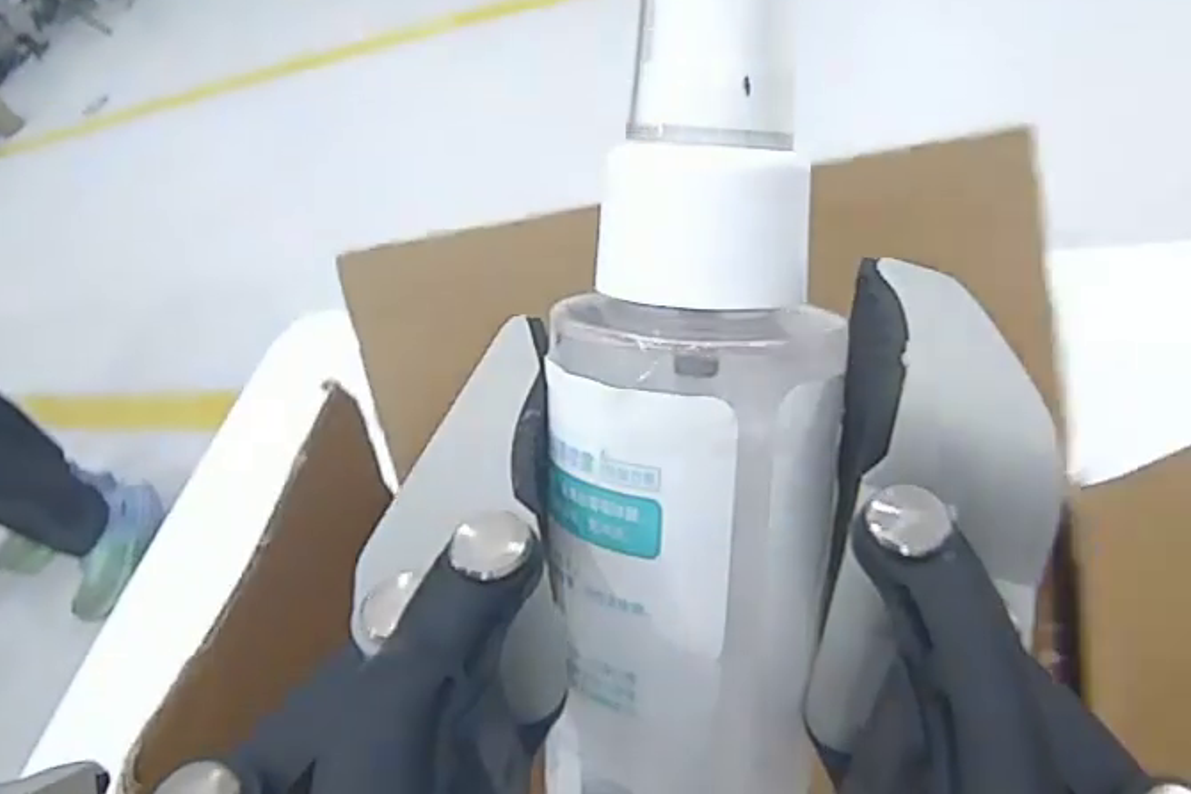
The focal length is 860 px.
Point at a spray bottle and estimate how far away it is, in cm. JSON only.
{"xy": [695, 381], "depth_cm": 9.8}
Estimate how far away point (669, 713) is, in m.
0.105
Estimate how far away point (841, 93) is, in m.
1.742
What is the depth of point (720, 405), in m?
0.098
